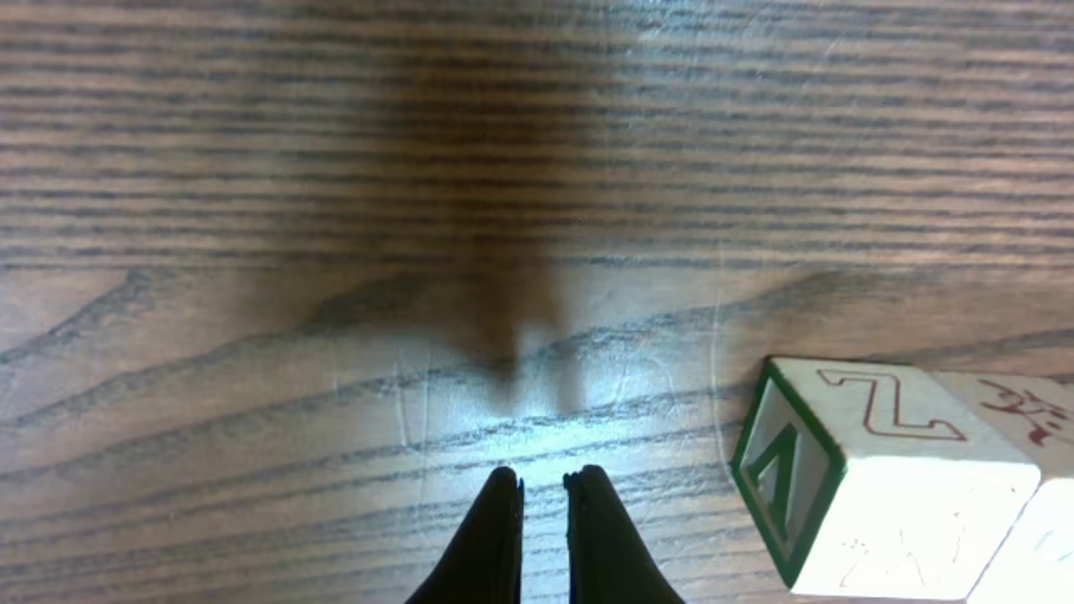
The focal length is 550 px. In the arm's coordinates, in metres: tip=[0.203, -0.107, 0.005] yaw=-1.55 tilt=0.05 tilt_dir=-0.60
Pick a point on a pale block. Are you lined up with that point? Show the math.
Pale block: at (890, 485)
Going straight down, the gripper lands at: (532, 432)
Error right in the picture ≈ 0.053 m
Error up in the picture ≈ 0.012 m (as if seen from straight overhead; perspective puts the point's pixel below the landing spot)
Picture right, in the arm's axes = (cos(yaw), sin(yaw)) = (cos(-1.55), sin(-1.55)) = (0.021, -1.000)
Picture up, in the arm's axes = (-sin(yaw), cos(yaw)) = (1.000, 0.021)
Move = error right × picture right + error up × picture up = 0.053 × (0.021, -1.000) + 0.012 × (1.000, 0.021) = (0.013, -0.053) m
Target = tip + move = (0.203, -0.107) + (0.013, -0.053) = (0.216, -0.160) m
Distance to move = √(0.013² + (-0.053)²) = 0.055 m
Lined up (within 0.02 m)? 0.055 ≥ 0.02, so no
